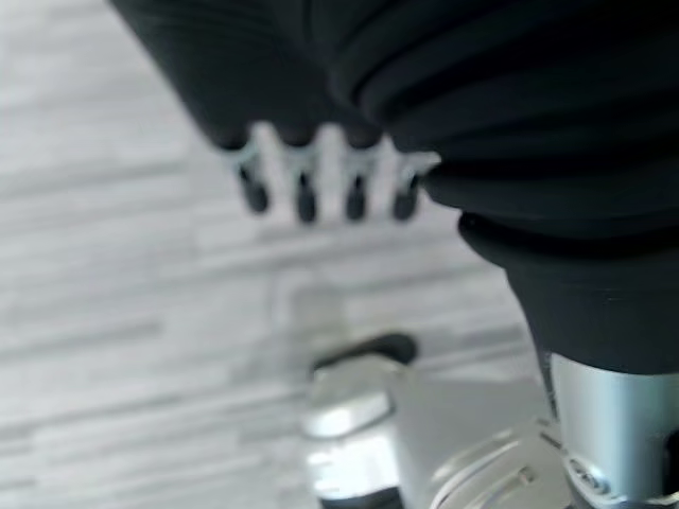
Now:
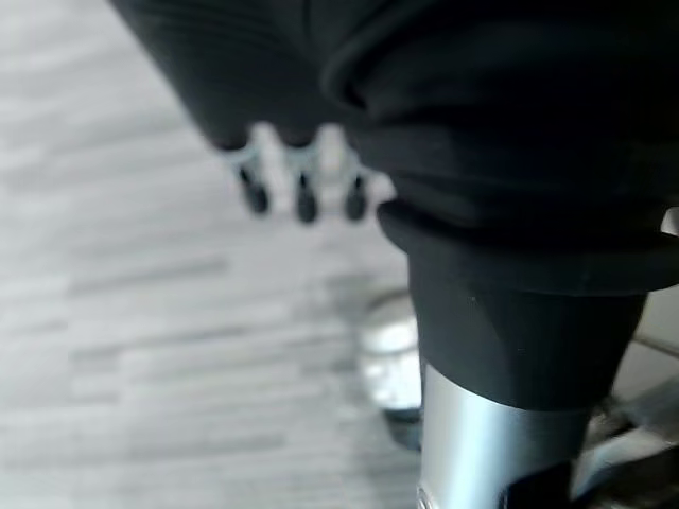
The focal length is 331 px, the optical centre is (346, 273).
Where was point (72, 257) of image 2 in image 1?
out of view
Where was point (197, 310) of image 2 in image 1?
[124, 376]
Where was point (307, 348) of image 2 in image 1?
[246, 417]
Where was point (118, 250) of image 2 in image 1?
[38, 310]
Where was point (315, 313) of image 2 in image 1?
[256, 378]
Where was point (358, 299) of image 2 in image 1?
[302, 362]
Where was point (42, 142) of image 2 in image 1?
out of view
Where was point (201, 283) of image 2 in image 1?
[130, 346]
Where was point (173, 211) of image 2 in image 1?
[105, 268]
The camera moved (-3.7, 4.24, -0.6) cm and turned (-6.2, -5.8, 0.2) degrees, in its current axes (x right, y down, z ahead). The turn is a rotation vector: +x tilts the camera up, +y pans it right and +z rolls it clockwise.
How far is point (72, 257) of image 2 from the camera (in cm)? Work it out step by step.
Same point in image 1: out of view, so can't triangulate
Depth by eye ≈ 63.6 cm
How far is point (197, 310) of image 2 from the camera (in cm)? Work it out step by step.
Same point in image 1: (124, 376)
Lens distortion: small
Without the rotation = (124, 376) rotated by (6.2, 5.8, -0.2) degrees = (175, 334)
Parallax in y = 334 - 310 = 24 px
Pixels from centre = 334 - 273 = 61 px
Depth = (focal length * move down - pixels from centre * move ahead) / parallax = (331 * 4.24 - 61 * (-0.6)) / 24 = (1403.44 - (-36.6)) / 24 = 1440.04 / 24 = 60.0 cm
